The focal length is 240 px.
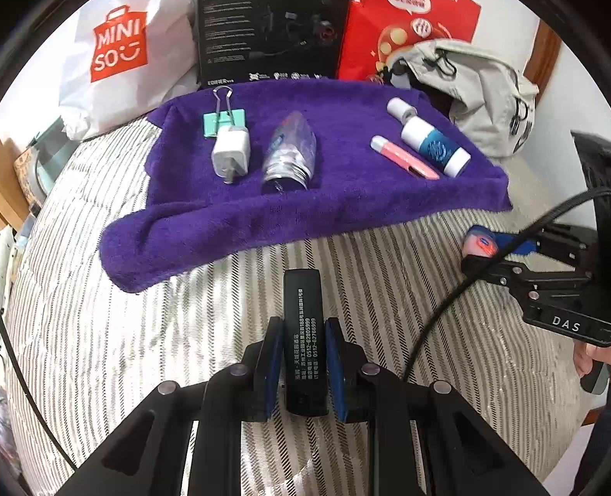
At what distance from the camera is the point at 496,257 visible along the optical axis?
12.8cm

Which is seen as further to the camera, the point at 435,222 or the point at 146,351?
the point at 435,222

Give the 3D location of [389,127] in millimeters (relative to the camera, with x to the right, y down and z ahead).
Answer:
(103, -150, 253)

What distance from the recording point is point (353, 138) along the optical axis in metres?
0.23

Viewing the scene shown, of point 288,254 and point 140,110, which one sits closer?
point 288,254

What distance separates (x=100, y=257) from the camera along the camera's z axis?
0.320 feet

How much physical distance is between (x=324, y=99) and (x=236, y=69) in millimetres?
149

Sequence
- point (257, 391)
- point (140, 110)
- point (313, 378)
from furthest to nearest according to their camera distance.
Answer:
point (140, 110) → point (313, 378) → point (257, 391)

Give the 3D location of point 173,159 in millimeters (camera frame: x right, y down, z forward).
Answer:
(-103, -71, 157)

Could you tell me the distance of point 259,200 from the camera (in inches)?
4.91

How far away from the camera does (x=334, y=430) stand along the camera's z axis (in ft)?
0.31

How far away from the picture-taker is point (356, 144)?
22.1cm

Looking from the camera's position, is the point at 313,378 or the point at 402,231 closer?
the point at 313,378

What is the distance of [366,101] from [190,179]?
0.25 meters

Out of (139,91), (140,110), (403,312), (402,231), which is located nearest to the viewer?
(403,312)

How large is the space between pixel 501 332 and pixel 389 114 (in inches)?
11.47

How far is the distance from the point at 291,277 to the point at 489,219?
21.9cm

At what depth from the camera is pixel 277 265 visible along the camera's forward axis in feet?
0.48

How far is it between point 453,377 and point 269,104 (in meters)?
0.32

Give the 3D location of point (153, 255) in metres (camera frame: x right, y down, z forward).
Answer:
(-0.081, 0.003, 0.109)

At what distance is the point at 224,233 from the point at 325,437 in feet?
0.40

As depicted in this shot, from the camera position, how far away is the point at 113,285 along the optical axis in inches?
4.94

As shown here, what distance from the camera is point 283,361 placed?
0.11 m
